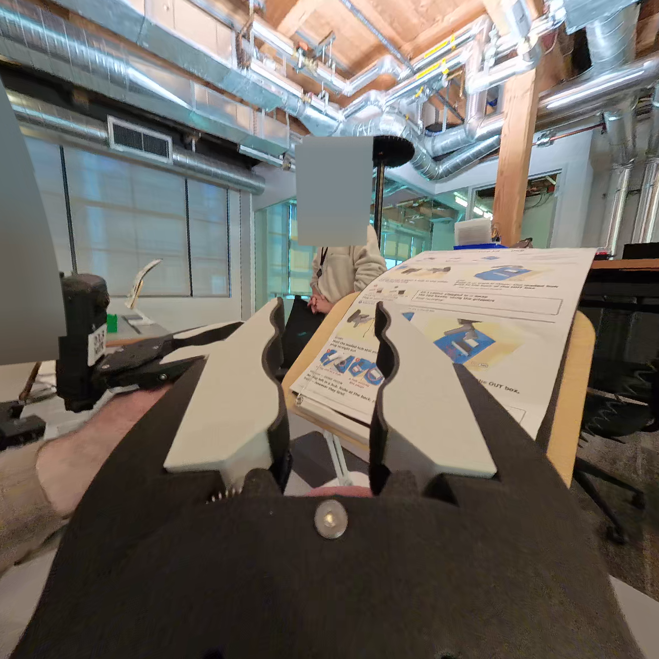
Along the viewing direction, how far away is the spot at (280, 46) (metres)? Round it.
2.3m.

Along the viewing direction, how far away is the spot at (376, 115) (metres)? Round it.
2.9m.

Along the viewing direction, how far away is the spot at (424, 11) (metres)? Round it.
2.4m.

Along the viewing direction, how far away is the spot at (192, 264) (metres)? Round it.
5.0m.

Along the viewing direction, how far away is the spot at (432, 138) (metres)? Round it.
3.2m.

I'm trying to figure out how much farther back the spot at (50, 483) is than the spot at (274, 558). Any idea (metres)? Round it.
0.2m.

Can you estimate how far the spot at (50, 483) is from the spot at (376, 115) (metres)? Round it.
3.6m.

What's the length of the vector from the spot at (280, 46) to the spot at (424, 11) (metres)? Round it.
1.3m.

